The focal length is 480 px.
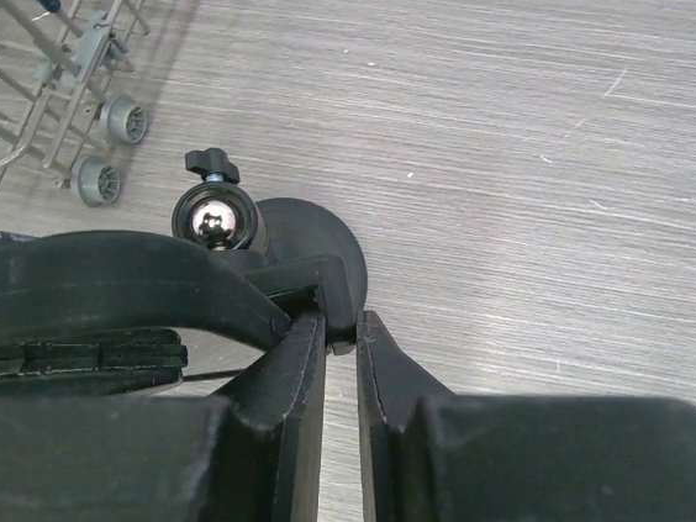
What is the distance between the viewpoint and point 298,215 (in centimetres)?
32.9

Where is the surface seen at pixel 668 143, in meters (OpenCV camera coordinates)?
(0.226, -0.083, 0.338)

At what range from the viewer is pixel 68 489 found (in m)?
0.030

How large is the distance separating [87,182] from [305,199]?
5.63 inches

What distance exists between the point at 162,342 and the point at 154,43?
34.3 cm

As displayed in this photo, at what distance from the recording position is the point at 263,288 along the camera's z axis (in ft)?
0.424

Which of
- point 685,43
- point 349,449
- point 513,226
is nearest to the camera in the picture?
point 349,449

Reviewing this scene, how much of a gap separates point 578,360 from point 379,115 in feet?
0.706

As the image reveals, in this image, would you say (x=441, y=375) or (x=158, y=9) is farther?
(x=158, y=9)

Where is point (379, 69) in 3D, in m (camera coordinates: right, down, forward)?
(0.023, -0.141, 0.356)

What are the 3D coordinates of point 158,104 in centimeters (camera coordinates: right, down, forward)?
(-14.0, -11.6, 35.6)

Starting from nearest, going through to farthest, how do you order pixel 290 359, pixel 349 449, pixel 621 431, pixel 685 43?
pixel 621 431 → pixel 290 359 → pixel 349 449 → pixel 685 43

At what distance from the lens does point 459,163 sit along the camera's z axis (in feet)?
1.114

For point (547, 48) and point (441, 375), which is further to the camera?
point (547, 48)

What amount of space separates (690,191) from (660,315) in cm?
9.1

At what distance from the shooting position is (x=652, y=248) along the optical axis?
1.061 feet

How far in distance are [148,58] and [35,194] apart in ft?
0.426

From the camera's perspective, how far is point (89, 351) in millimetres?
87

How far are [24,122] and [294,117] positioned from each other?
189 millimetres

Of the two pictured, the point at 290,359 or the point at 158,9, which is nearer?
the point at 290,359

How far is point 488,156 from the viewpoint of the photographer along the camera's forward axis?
0.340m

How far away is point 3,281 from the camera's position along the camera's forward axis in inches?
2.20

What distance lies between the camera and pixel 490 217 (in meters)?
0.331
